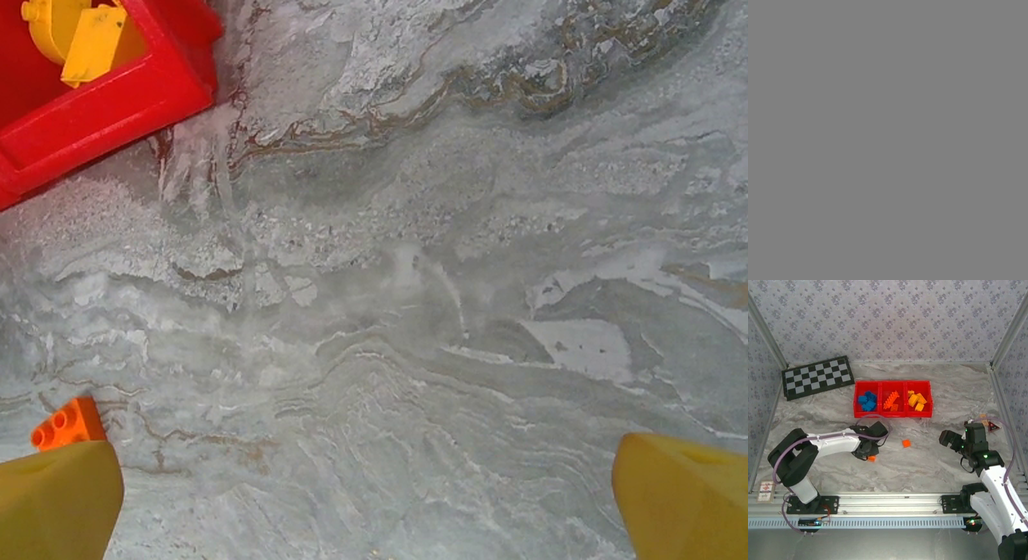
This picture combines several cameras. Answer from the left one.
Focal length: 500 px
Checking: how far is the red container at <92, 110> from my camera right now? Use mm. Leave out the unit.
216

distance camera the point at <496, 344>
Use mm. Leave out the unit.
181

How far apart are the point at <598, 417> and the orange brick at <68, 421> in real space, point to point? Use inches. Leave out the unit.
9

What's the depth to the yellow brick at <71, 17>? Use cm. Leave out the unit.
25

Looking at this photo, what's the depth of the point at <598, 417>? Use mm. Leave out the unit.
166

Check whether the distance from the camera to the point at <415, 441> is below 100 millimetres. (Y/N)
N

